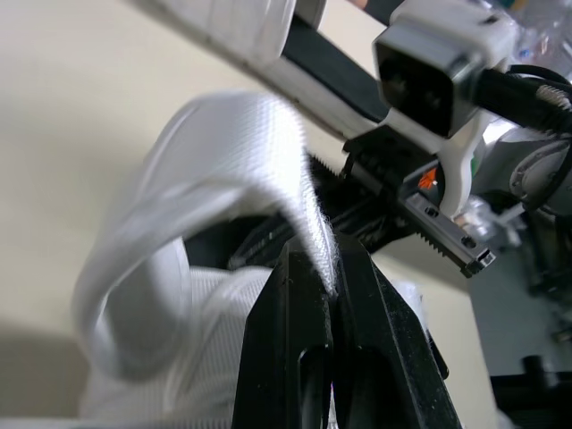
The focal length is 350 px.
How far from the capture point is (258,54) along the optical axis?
11.11 inches

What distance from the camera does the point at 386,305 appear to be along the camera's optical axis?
0.212 ft

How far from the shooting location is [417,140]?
0.18 metres

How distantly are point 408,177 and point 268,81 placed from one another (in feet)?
0.61

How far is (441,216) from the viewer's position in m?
0.16

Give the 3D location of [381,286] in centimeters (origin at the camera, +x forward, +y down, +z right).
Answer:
(6.8, 1.4, 1.8)

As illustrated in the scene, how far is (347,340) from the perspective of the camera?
0.197 ft

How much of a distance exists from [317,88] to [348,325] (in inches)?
10.29

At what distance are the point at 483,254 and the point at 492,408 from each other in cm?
13.3

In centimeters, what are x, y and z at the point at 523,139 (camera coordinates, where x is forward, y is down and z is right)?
(22.5, -4.8, 15.2)

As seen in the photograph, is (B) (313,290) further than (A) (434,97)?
No

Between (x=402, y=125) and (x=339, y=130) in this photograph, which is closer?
(x=402, y=125)

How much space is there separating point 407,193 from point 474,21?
0.07m

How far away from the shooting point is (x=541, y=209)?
0.808 ft

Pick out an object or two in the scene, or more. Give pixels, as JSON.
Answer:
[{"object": "white strap", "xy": [269, 152]}]

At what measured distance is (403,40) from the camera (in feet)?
0.45

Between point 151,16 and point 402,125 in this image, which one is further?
point 151,16

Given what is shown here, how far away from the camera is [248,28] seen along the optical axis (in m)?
0.27
